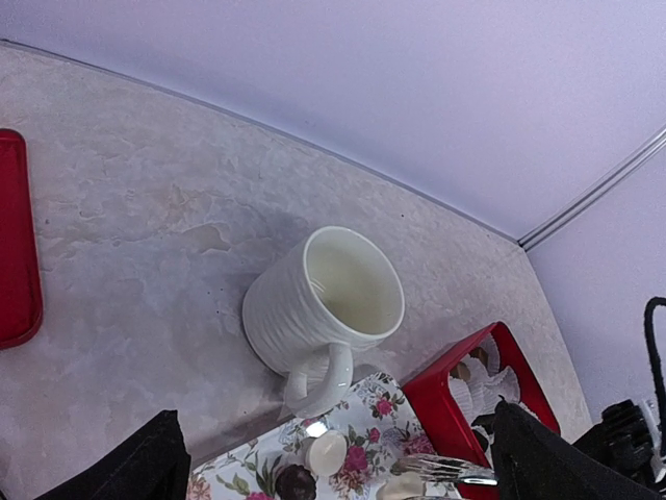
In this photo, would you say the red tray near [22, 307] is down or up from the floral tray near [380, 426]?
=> up
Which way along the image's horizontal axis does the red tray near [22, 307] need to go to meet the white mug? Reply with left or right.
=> right
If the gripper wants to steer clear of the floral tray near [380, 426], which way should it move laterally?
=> left
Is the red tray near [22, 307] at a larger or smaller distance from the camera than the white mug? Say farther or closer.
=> closer
